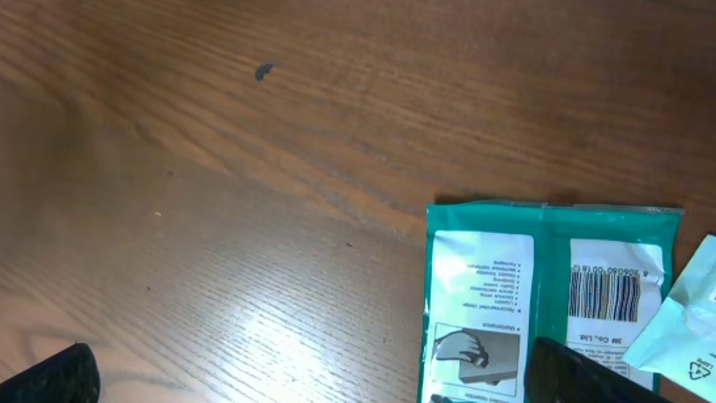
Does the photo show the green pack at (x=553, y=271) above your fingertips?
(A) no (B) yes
(B) yes
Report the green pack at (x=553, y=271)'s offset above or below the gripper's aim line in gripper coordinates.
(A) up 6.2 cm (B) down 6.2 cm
(B) down 6.2 cm
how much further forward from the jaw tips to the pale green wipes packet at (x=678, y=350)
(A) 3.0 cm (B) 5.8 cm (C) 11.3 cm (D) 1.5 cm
(C) 11.3 cm
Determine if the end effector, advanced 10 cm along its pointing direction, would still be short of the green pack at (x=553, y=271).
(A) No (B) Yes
(B) Yes
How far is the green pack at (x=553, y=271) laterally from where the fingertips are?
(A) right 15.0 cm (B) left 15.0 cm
(A) right 15.0 cm
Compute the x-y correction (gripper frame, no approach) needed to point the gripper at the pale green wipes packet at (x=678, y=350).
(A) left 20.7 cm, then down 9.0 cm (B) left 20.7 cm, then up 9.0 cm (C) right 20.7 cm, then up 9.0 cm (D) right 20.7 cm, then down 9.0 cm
(D) right 20.7 cm, then down 9.0 cm
